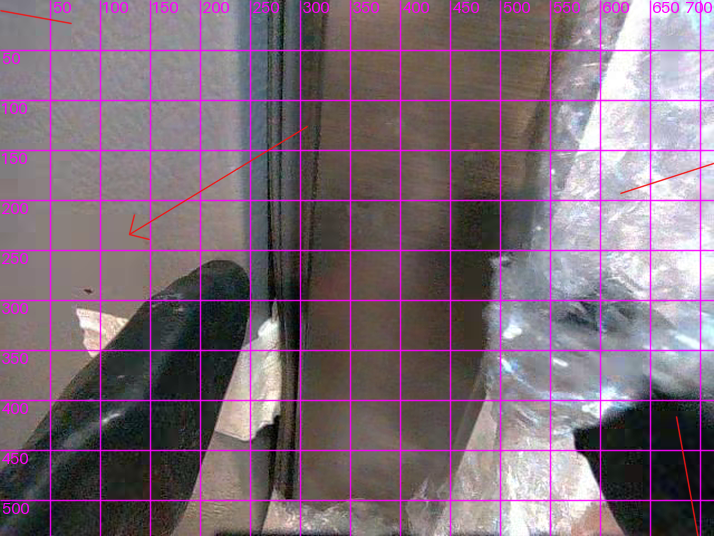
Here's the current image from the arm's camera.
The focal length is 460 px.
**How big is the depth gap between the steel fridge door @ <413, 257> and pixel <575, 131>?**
around 2.4cm

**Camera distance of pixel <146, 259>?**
around 10.2cm

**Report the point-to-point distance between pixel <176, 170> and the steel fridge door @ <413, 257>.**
around 5.1cm

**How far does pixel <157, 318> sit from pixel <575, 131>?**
around 7.3cm

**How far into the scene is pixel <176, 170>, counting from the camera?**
around 8.9cm

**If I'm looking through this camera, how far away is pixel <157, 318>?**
around 7.0cm

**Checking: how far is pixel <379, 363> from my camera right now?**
around 11.5cm

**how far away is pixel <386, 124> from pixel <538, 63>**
around 2.8cm

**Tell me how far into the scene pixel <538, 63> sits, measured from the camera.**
around 7.2cm

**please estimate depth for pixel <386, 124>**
around 8.5cm

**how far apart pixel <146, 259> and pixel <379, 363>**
around 6.0cm

